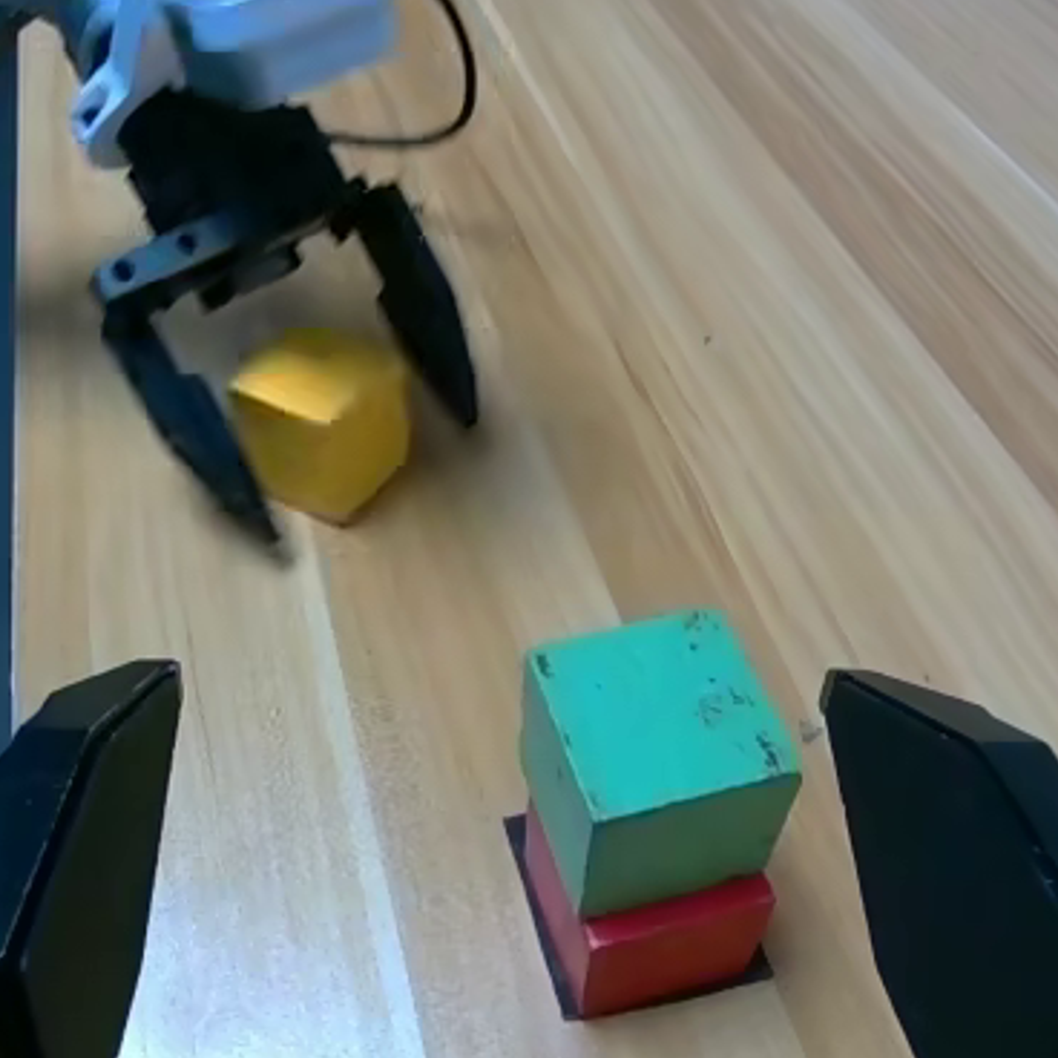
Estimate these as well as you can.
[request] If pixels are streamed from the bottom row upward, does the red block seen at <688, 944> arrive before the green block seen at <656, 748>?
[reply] Yes
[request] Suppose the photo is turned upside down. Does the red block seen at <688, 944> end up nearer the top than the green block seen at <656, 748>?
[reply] Yes
